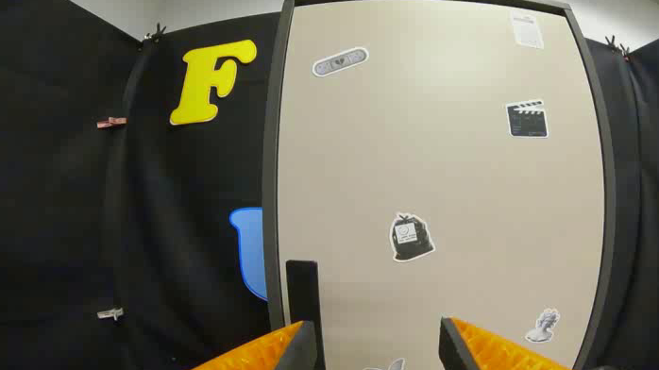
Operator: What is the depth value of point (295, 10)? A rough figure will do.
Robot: 34 cm.
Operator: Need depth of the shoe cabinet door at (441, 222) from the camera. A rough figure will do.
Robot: 28 cm.
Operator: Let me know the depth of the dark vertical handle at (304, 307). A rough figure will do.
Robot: 31 cm.
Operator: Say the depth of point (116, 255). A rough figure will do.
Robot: 74 cm.
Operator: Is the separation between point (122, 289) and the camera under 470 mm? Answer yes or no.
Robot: No.
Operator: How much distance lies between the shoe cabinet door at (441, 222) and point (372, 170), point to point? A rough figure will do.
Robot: 9 cm.
